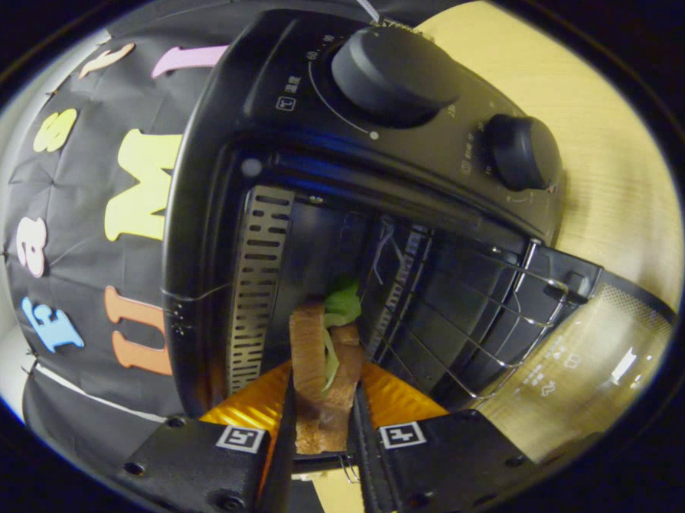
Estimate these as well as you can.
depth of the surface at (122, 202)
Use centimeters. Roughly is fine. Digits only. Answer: 43
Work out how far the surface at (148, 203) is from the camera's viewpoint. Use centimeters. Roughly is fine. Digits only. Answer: 46
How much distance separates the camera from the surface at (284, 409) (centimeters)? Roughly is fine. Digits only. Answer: 8
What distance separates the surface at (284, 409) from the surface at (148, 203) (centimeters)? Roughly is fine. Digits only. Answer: 63
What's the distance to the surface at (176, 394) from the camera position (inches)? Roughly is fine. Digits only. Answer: 19
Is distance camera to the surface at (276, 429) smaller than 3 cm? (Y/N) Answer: N
